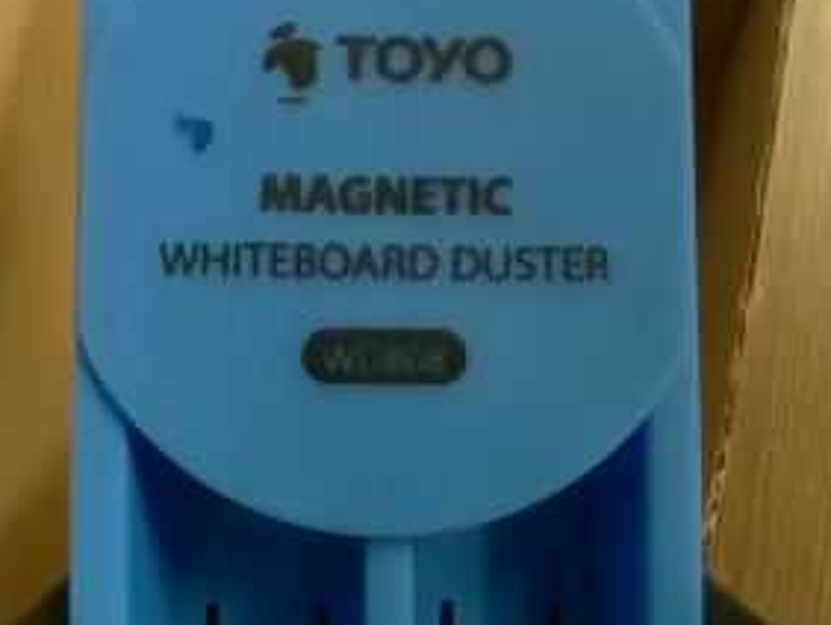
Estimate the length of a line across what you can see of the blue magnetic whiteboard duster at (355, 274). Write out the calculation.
Real size ≈ 4.8 cm
Edges: (81, 274), (693, 274)
Apparent size = 693 − 81 = 612 px
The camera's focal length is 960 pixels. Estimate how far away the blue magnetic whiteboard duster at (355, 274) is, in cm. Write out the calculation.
Depth = focal length × real size ÷ apparent size = 960 × 4.8 ÷ 612 = 7.5 cm
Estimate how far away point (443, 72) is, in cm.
7.6
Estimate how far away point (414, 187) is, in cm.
7.5
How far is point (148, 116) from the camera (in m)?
0.08
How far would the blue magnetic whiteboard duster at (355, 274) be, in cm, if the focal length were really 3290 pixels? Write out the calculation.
Depth = focal length × real size ÷ apparent size = 3290 × 4.8 ÷ 612 = 25.8 cm
